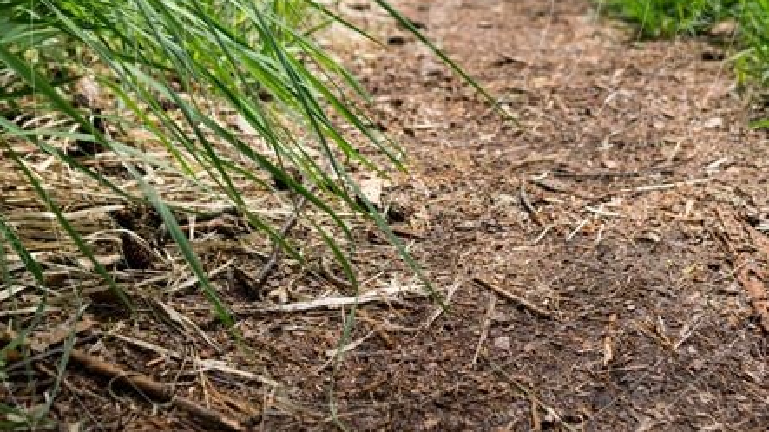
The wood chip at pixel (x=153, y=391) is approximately 0.5 inches in width.
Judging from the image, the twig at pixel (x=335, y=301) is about 5.9 inches long.
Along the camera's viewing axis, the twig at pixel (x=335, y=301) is 31.8 inches out.
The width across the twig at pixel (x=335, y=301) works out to 0.4 inches.
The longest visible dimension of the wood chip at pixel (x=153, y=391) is 4.9 inches.
